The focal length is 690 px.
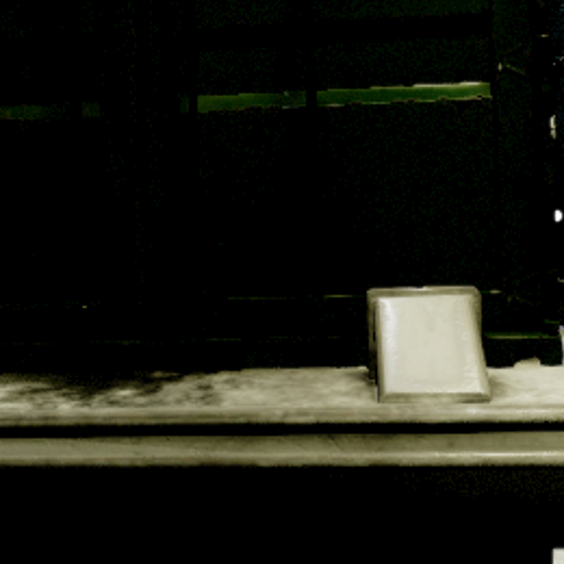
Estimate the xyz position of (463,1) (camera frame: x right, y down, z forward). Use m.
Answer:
(0.56, -0.87, 2.04)

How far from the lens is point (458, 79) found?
2091 millimetres

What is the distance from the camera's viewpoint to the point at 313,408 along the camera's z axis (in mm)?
1747

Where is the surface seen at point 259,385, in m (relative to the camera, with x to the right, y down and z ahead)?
(-0.06, 0.28, 2.01)

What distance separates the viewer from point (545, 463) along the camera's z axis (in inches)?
65.7

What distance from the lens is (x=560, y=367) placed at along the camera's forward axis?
2.05 m

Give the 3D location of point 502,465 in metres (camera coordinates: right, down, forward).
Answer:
(0.52, 0.42, 1.68)

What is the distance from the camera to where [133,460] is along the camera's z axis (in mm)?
1779

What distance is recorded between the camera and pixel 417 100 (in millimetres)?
2084

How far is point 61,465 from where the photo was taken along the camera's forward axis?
70.8 inches

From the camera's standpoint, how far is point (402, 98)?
209 centimetres

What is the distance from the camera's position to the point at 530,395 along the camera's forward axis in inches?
69.8
